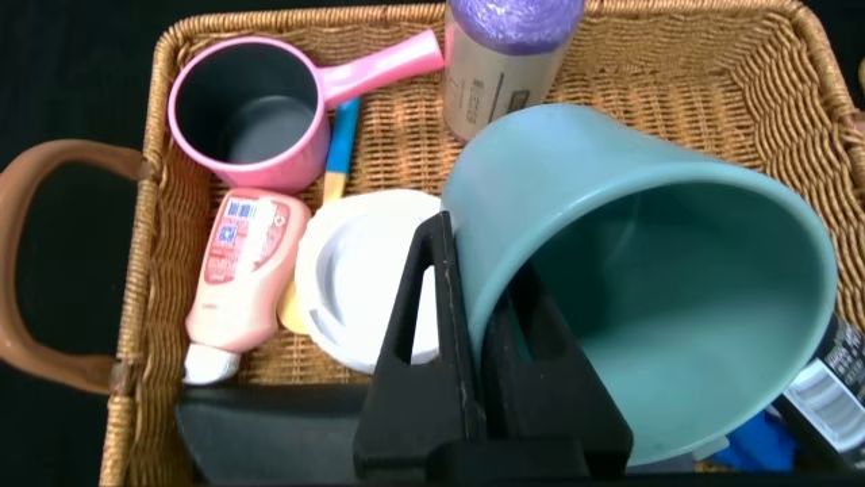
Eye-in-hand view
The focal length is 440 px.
Suppose the pink ladle gets carried past the teal mug to its far side. Would it go right or left across the image?
Options: right | left
Answer: right
When painting this scene from back to front, would the teal mug be painted before the white lid?
Options: no | yes
Answer: no
Suppose the teal mug is dragged straight away from the pink ladle. Which way does it move in the camera's view, right or left?
Options: right | left
Answer: right
If the rule is 'grab the teal mug unless it is closer to the camera than the pink bottle @ (243, 271)', should the teal mug be grabbed?
Options: yes | no
Answer: no
Treating the picture as a map oriented with south at the top, which is further south: the teal mug or the pink ladle?
Options: the teal mug | the pink ladle
Answer: the pink ladle
